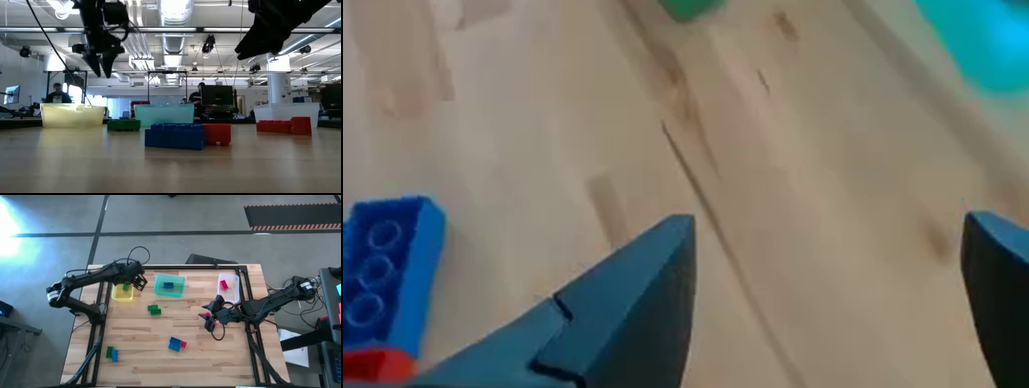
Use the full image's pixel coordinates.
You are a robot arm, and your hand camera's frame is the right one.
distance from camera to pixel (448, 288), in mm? 300
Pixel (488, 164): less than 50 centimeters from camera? Yes.
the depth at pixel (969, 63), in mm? 297
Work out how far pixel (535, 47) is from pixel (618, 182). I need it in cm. 10.3
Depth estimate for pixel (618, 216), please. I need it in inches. 11.9
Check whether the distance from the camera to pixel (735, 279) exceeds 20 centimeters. Yes.
